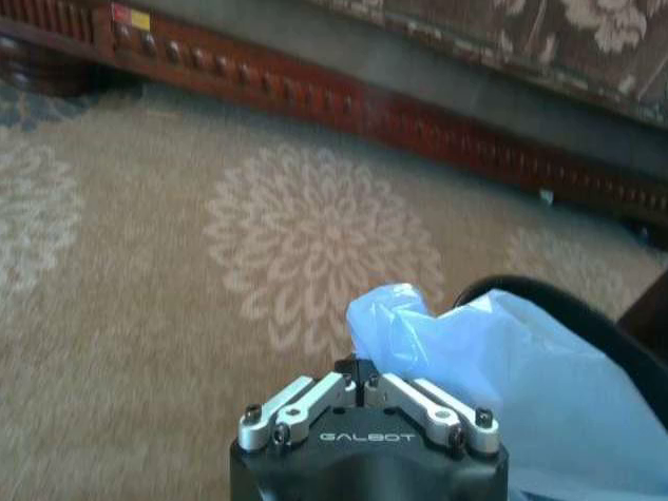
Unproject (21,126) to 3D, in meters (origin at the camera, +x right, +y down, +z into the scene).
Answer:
(-0.510, -0.152, 0.569)

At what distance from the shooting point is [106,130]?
2.048 ft

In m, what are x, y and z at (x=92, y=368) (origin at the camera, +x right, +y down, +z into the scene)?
(-0.267, 0.098, 0.381)

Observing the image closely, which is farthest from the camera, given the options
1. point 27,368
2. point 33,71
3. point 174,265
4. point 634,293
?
point 634,293

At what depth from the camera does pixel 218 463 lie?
36.4cm

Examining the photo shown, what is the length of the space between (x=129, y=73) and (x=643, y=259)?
1388 millimetres

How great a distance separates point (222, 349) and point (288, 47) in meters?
0.417

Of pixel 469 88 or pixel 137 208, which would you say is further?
pixel 469 88

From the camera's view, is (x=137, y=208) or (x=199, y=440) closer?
(x=199, y=440)

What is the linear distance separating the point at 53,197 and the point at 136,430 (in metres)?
0.317

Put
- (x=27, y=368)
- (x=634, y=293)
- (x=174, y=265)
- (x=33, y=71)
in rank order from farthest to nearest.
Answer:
(x=634, y=293), (x=33, y=71), (x=174, y=265), (x=27, y=368)

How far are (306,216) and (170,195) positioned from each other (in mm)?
233

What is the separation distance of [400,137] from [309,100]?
19.9 cm

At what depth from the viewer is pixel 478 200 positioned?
2.883 ft

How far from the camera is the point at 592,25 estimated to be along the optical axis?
22.55 inches

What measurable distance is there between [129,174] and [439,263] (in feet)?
1.879

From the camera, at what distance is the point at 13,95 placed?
0.605 metres

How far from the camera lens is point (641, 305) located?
53.7 centimetres

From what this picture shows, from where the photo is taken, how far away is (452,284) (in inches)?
25.75

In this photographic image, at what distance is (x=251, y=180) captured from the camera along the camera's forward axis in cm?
66.2

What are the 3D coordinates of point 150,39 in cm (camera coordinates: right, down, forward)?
(-30.8, -26.5, 58.1)

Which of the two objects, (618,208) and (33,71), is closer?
(33,71)

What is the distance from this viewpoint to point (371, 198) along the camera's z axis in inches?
29.34
